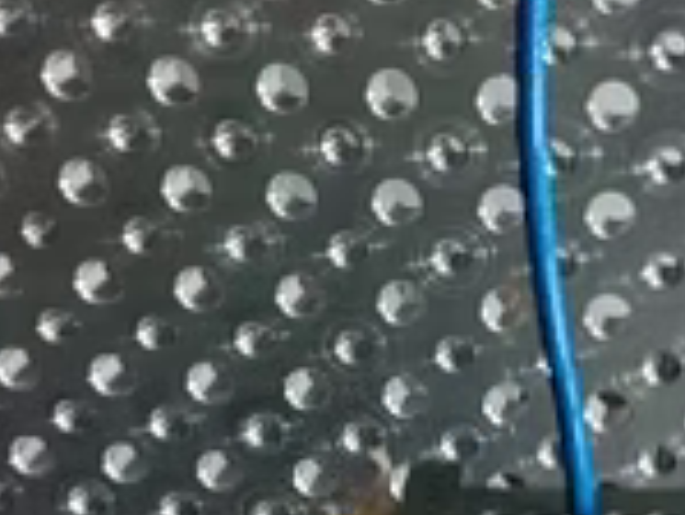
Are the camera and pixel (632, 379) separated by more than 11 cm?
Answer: Yes.
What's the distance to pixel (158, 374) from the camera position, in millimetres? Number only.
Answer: 288
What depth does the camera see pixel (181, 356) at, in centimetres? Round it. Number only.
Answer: 28
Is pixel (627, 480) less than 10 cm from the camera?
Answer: No.
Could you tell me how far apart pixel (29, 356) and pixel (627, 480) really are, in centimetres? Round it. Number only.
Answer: 12
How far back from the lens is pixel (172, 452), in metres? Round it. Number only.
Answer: 0.29
